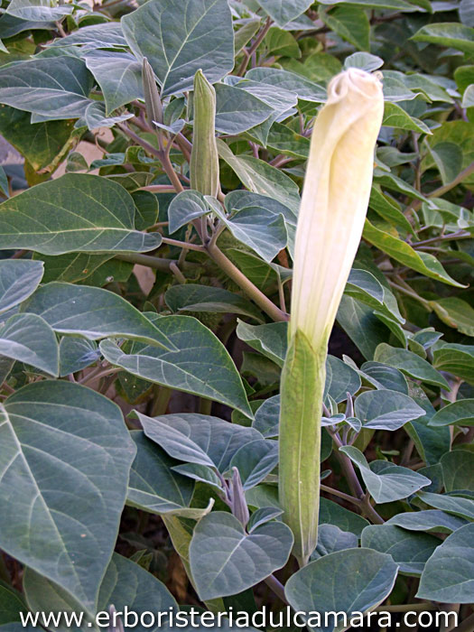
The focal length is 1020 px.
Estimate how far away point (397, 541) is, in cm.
43.7
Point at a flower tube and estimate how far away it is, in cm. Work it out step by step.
Location: (323, 282)
Opposite edges: (302, 563), (352, 69)
Apparent span = sqrt((352 - 302)^2 + (563 - 69)^2) = 497 px
Physical span: about 16.6 cm
Distance from the camera = focal length * physical span / apparent span = 1020 * 16.6 / 497 = 34.1 cm
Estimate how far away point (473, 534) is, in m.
0.419
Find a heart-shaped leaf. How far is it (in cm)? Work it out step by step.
Location: (235, 554)
Opposite edges: (190, 566), (292, 539)
Apparent span = sqrt((292 - 190)^2 + (566 - 539)^2) = 106 px
Physical span: about 3.9 cm
Distance from the camera = focal length * physical span / apparent span = 1020 * 3.9 / 106 = 37.5 cm
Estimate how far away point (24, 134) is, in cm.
56.3
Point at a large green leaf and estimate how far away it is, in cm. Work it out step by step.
Location: (185, 361)
Opposite edges: (104, 341), (241, 381)
Apparent span = sqrt((241 - 104)^2 + (381 - 341)^2) = 143 px
Physical span: about 6.1 cm
Distance from the camera = focal length * physical span / apparent span = 1020 * 6.1 / 143 = 43.5 cm
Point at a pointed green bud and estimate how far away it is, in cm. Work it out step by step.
Location: (204, 139)
Opposite edges: (201, 70), (206, 194)
Apparent span = sqrt((206 - 201)^2 + (194 - 70)^2) = 124 px
Physical span: about 5.6 cm
Distance from the camera = focal length * physical span / apparent span = 1020 * 5.6 / 124 = 46.1 cm
